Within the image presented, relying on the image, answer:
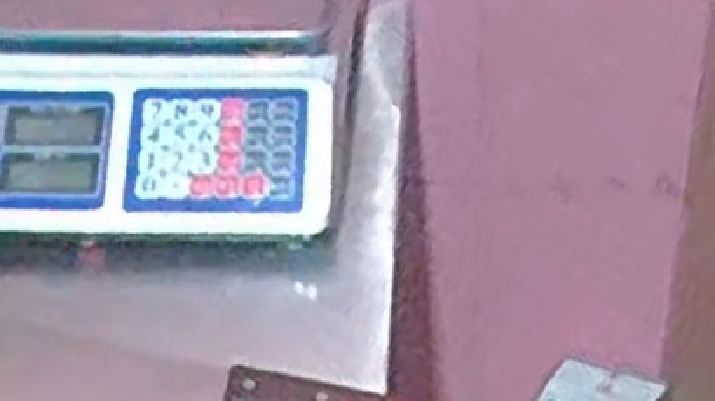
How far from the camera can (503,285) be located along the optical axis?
4.282 feet

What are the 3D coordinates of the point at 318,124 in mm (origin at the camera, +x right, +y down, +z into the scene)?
(-25, -49, 860)

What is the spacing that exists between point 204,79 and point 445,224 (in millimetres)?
452

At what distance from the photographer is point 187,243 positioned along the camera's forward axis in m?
0.851

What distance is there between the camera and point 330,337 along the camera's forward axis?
851 mm

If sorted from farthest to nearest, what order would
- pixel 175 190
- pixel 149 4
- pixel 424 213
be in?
1. pixel 424 213
2. pixel 149 4
3. pixel 175 190

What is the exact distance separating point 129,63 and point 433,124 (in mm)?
408

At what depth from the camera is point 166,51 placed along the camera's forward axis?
35.58 inches

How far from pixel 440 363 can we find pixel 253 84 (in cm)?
55.6

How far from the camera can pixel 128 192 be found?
855mm

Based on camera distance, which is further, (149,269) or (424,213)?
(424,213)

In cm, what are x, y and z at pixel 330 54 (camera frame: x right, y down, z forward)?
(-1.8, -9.9, 90.2)

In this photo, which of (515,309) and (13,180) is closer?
(13,180)

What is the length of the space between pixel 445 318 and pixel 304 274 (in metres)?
0.511

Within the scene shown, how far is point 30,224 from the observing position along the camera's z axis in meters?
0.855

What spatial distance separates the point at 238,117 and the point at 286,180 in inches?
2.08

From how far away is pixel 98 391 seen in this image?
77.3cm

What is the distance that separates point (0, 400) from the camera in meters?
0.779

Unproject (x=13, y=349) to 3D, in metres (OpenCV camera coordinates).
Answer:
(-0.206, 0.089, 0.808)

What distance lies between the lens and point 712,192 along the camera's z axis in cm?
96.4

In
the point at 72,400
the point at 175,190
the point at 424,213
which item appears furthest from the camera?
the point at 424,213

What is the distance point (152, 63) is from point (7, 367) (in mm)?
229
